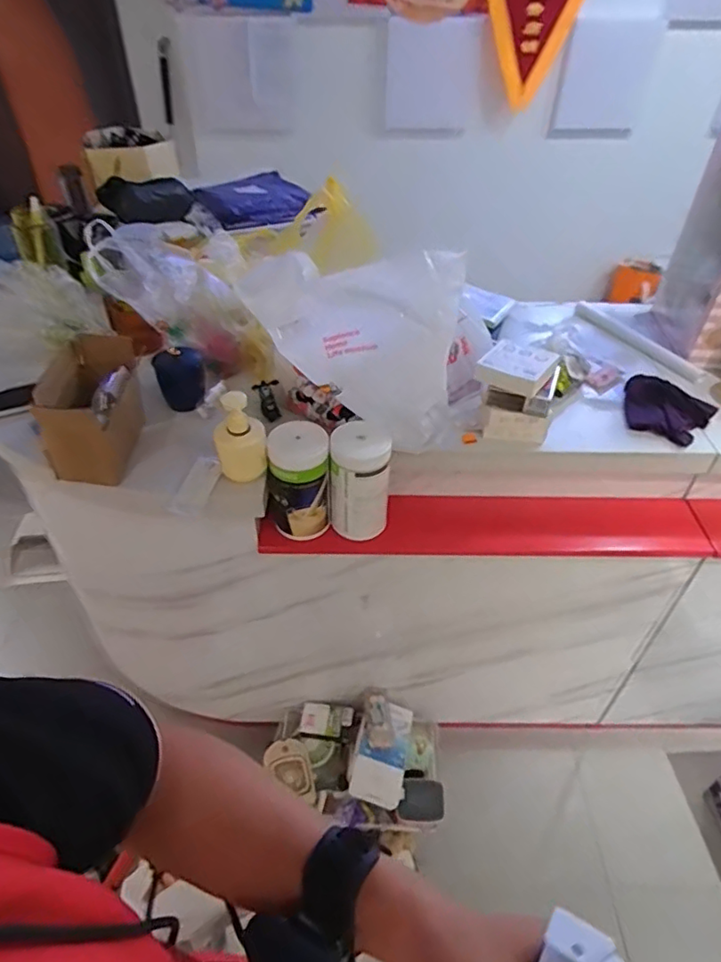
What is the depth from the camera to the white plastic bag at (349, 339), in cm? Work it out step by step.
Edges: (236, 290), (463, 290)
Physical span across the view ≈ 33.8 cm
Span in pixels = 463 − 236 = 227 px
Focal length ≈ 580 px
Depth = focal length × physical span / span in pixels = 580 × 33.8 / 227 = 86.4 cm
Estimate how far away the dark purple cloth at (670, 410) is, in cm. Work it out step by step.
Edges: (623, 387), (713, 418)
Physical span across the view ≈ 17.4 cm
Span in pixels = √((713 − 623)² + (418 − 387)²) = 95 px
Depth = focal length × physical span / span in pixels = 580 × 17.4 / 95 = 106.2 cm
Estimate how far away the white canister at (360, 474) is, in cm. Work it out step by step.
Edges: (358, 419), (358, 542)
Physical span across the view ≈ 19.6 cm
Span in pixels = 542 − 419 = 123 px
Depth = focal length × physical span / span in pixels = 580 × 19.6 / 123 = 92.4 cm
